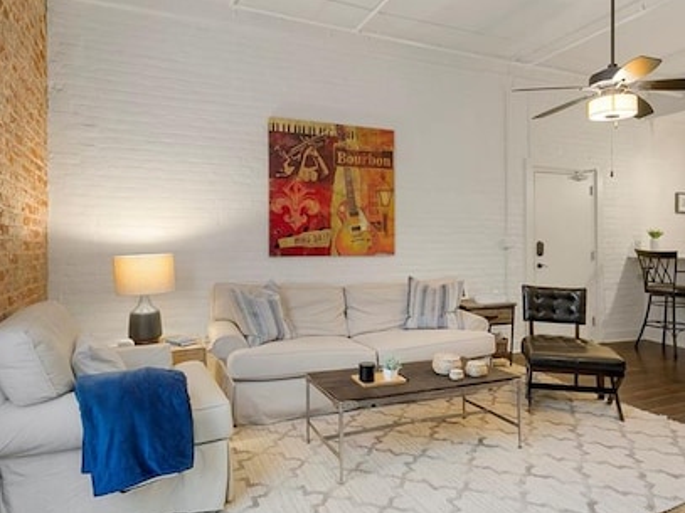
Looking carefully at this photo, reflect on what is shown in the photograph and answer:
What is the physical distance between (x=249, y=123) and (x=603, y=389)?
3540 millimetres

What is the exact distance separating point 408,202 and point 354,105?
3.58ft

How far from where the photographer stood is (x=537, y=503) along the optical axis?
2.43m

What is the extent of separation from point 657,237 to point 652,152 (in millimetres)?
1110

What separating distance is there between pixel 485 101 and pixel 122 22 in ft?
11.7

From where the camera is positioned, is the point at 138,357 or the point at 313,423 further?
the point at 313,423

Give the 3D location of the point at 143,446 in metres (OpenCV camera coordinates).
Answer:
(-0.83, 0.79, 2.18)

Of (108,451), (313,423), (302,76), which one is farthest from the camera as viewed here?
(302,76)

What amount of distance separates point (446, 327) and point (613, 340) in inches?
114

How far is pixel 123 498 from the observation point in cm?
227

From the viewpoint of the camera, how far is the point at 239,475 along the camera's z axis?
2.80 meters

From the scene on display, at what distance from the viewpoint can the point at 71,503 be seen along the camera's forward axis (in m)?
2.18

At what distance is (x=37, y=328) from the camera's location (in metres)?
2.30

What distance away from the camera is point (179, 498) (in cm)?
237

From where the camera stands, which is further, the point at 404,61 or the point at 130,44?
the point at 404,61

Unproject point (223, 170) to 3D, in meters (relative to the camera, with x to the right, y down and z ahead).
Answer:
(-1.02, -0.74, 4.30)

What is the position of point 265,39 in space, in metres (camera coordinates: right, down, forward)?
(-0.68, -1.94, 4.39)

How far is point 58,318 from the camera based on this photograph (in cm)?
285

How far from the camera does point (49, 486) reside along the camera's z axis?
2.16m

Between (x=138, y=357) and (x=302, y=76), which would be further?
(x=302, y=76)

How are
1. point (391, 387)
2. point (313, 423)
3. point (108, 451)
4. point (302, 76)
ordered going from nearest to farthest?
point (108, 451) → point (391, 387) → point (313, 423) → point (302, 76)

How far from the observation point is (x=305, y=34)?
451 centimetres

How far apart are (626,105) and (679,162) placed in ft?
13.9
